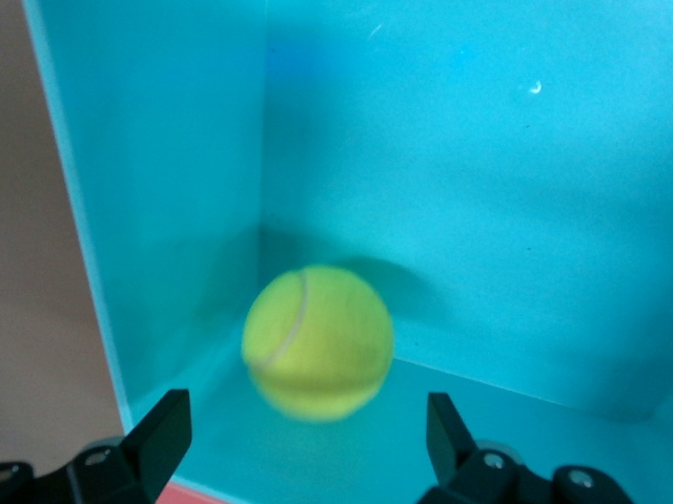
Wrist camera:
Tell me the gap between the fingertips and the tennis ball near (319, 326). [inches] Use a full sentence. The Euclidean distance from the gripper fingertips to the tennis ball near (319, 326) is 1.2in.
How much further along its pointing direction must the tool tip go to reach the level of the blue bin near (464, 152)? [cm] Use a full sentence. Looking down the gripper's axis, the fingertips are behind the blue bin near (464, 152) by 1.6cm.
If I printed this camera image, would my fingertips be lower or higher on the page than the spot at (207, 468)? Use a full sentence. The fingertips are higher in the camera image.
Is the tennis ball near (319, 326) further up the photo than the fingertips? Yes.
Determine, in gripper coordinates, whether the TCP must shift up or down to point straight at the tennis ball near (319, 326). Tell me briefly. Shift up.
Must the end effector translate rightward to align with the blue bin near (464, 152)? yes
